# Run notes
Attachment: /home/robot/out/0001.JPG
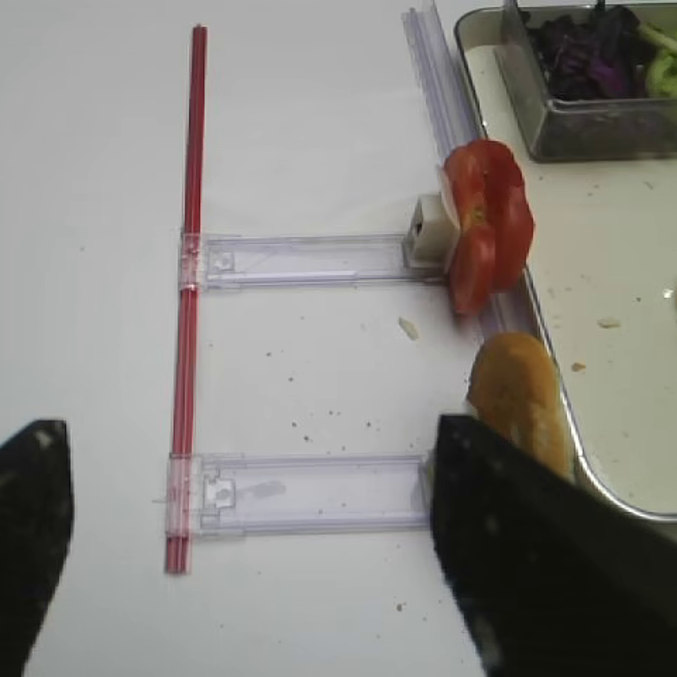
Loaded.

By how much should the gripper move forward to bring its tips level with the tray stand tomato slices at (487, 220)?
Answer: That'd be 24.0 cm.
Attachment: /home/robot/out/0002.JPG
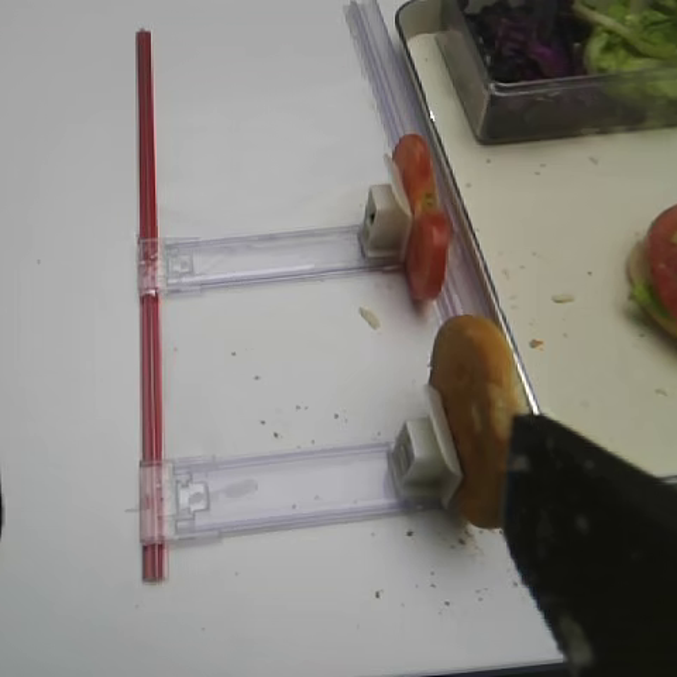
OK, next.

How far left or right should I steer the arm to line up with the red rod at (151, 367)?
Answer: 5.1 cm to the left to line up with the red rod at (151, 367).
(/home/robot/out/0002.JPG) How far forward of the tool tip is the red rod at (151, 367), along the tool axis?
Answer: It's 23.3 cm.
